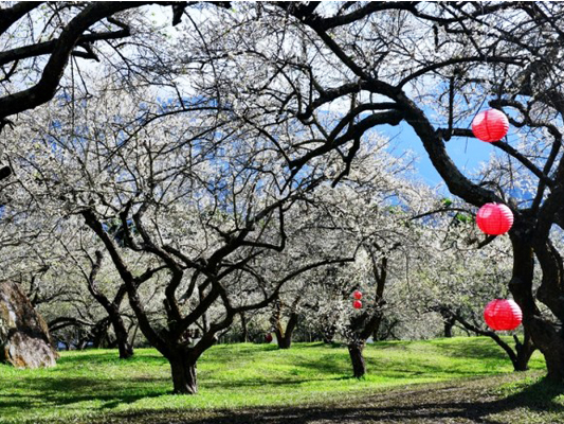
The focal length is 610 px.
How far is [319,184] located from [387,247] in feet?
7.19

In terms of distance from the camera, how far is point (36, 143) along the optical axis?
496 inches

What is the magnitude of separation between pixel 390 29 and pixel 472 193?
3.26 metres

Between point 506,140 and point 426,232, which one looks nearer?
point 506,140

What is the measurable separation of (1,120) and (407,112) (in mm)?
6120

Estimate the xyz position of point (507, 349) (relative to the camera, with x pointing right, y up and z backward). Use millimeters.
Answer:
(7376, -4484, -19840)

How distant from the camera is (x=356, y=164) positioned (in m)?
13.3

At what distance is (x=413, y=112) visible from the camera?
9940mm

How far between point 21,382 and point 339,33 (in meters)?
12.4

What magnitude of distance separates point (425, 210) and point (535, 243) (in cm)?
629

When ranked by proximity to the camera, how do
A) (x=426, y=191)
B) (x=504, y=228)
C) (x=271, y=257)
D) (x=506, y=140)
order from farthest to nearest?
(x=426, y=191) > (x=271, y=257) > (x=506, y=140) > (x=504, y=228)

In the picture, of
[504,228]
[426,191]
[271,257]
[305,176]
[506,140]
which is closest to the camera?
[504,228]

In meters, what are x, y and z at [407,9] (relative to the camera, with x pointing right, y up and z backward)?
(1.82, 2.93, -8.77)

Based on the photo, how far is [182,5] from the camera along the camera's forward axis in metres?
7.02

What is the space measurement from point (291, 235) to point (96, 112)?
5.51m

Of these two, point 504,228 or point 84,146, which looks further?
point 84,146

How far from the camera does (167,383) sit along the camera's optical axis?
17368 millimetres

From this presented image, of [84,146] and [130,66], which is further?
[84,146]

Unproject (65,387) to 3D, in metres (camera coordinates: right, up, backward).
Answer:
(-5.80, -4.68, -16.23)

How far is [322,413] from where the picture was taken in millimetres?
8866

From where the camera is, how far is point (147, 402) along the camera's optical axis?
42.9ft

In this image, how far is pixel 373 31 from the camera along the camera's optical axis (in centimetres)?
1064

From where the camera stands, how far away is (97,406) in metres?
13.2
